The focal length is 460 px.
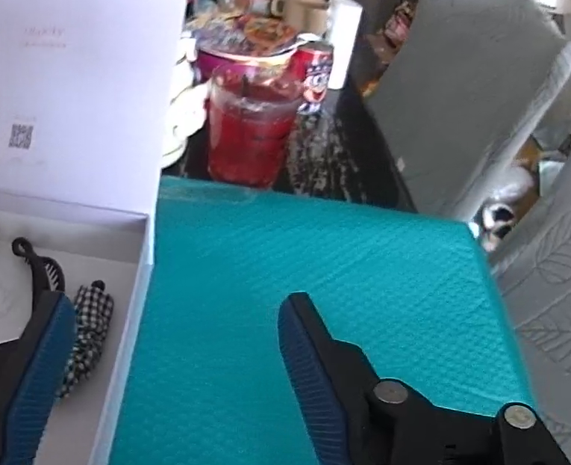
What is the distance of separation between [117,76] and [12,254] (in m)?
0.169

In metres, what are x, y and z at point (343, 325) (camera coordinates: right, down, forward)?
(0.047, 0.072, 0.355)

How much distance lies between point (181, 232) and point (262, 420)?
17.6 centimetres

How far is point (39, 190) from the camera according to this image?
30.2 cm

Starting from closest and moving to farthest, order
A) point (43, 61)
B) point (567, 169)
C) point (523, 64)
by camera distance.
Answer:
point (43, 61) < point (567, 169) < point (523, 64)

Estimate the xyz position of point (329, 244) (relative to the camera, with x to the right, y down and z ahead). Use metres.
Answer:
(0.039, 0.011, 0.402)

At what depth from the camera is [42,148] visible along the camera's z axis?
302 millimetres

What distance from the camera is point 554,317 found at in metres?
0.449

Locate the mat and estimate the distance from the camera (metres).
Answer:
(297, 268), 0.383 metres

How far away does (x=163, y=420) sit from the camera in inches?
10.72

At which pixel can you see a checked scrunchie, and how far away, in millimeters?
[88, 328], 276 millimeters

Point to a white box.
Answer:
(112, 388)

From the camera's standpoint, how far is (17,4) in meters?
0.297

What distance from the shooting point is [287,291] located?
0.368m

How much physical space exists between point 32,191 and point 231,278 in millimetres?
168

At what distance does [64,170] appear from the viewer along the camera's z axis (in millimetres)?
305

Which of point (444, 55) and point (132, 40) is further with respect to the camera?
point (444, 55)

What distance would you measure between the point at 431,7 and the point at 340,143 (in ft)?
1.591

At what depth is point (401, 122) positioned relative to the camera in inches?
33.83

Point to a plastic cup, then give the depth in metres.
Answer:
[249,133], 0.402 metres

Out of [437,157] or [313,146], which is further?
[437,157]
